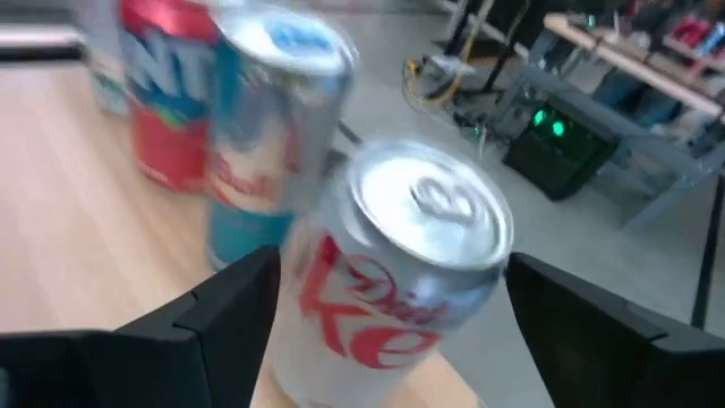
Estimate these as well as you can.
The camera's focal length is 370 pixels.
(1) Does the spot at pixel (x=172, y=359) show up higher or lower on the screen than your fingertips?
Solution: In the photo, the spot at pixel (x=172, y=359) appears lower than the fingertips.
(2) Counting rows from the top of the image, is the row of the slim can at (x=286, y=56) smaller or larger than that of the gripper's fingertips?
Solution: The row number is smaller for the slim can at (x=286, y=56).
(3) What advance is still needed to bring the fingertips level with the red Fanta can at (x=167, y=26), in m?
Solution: Looks like 0.081 m.
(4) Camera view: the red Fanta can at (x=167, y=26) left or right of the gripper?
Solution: Left.
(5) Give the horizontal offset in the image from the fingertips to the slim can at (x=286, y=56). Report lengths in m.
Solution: Estimate: 0.038 m to the left.
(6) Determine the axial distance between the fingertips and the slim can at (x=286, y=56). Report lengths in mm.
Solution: 38 mm in the pointing direction.
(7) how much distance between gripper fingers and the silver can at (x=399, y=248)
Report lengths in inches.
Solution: I estimate 0.7 in.
